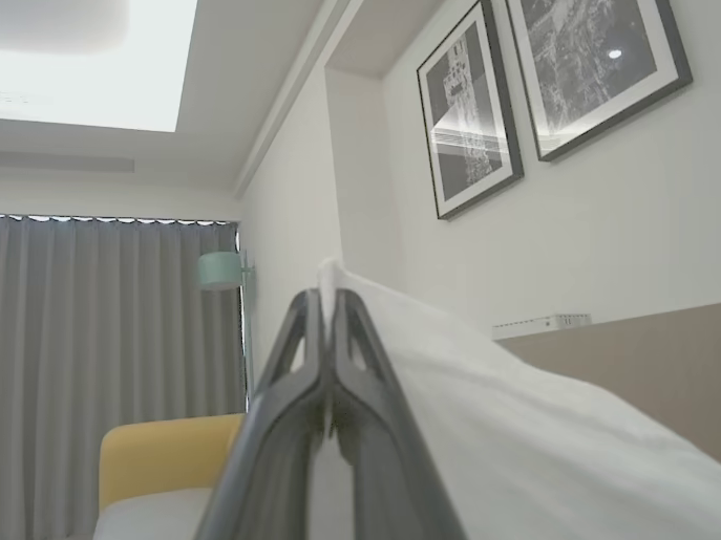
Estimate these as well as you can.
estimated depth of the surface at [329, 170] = 2.2 metres.
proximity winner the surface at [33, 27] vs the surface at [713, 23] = The surface at [713, 23].
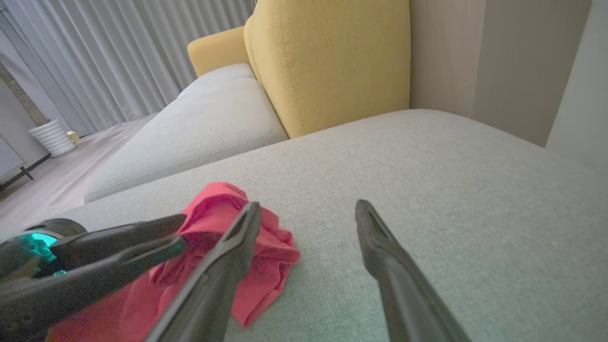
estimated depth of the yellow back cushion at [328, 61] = 0.5 metres.
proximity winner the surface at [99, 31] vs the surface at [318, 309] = The surface at [318, 309].
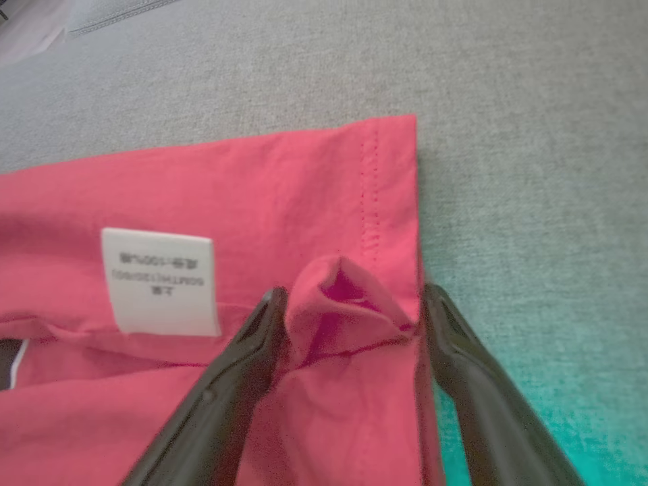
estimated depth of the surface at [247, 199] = 0.1 metres.
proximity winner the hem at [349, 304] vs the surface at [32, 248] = The hem at [349, 304].
